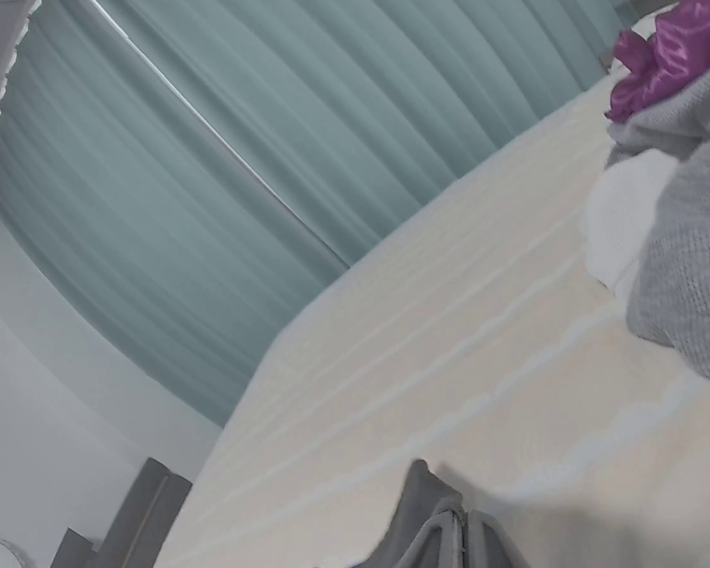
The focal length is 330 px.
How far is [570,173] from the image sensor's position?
37.6 cm

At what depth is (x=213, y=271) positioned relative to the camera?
1602mm

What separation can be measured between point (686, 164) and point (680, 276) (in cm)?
7.4

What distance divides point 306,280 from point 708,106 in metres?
1.453

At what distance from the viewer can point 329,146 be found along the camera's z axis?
1.239 metres

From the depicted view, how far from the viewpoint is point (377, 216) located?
1296mm

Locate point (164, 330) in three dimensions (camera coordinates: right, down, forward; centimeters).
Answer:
(-113.9, 22.9, 190.1)

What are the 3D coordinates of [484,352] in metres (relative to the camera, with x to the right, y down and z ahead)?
(0.101, 0.053, 0.240)

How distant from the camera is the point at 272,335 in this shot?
171.0cm

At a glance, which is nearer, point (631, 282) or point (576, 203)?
point (631, 282)

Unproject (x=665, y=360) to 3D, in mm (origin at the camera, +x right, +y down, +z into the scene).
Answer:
(151, 32, 112)

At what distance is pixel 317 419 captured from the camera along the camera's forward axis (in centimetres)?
40.9

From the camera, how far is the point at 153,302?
180.8cm

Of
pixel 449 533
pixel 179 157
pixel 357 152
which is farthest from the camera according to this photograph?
pixel 179 157

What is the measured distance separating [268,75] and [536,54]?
3.154 ft

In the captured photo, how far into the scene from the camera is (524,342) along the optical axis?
0.695 feet

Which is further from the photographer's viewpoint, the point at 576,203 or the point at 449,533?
the point at 576,203

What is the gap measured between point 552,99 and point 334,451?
1.351 metres

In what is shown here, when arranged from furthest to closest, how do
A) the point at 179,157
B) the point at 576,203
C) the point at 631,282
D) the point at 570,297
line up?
the point at 179,157, the point at 576,203, the point at 570,297, the point at 631,282

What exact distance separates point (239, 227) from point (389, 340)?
1227 mm

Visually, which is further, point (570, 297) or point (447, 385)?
point (447, 385)

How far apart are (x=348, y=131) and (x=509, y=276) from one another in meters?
1.071

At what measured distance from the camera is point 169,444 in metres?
1.970
